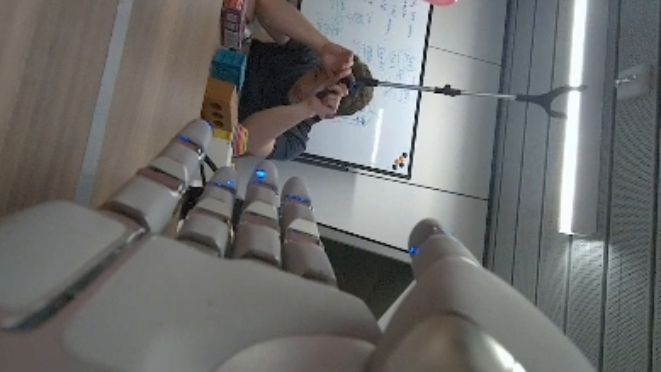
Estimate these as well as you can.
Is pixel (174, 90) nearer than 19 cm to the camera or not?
no
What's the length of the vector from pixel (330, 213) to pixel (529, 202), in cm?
About 111.8 cm, straight-line.
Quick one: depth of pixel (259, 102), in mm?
It's roughly 1389 mm from the lens.
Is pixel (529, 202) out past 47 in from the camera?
yes
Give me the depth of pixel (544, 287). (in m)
Maybe 1.901 m.
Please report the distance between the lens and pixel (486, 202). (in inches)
96.4 in from the camera.
